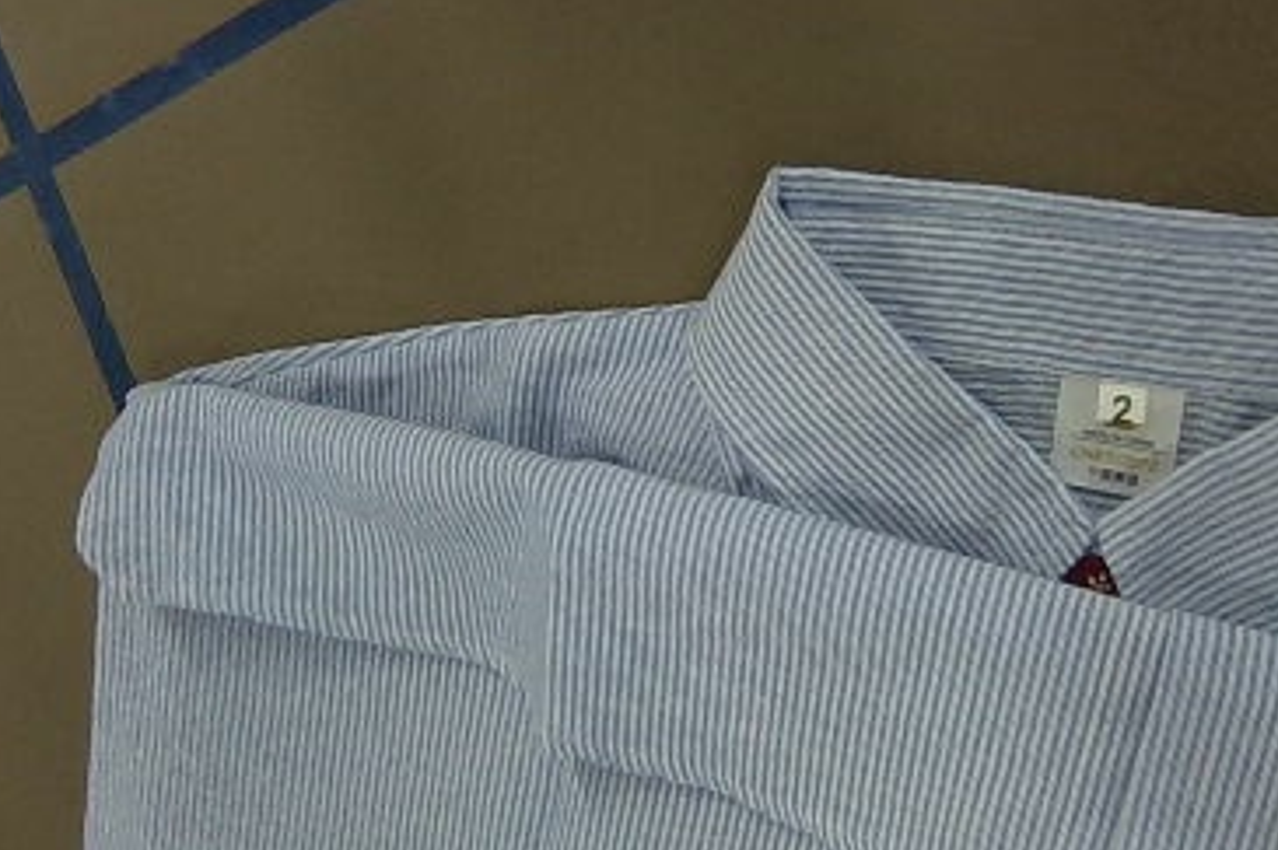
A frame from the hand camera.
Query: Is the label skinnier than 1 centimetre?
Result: Nope
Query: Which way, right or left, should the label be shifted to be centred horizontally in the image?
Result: Left
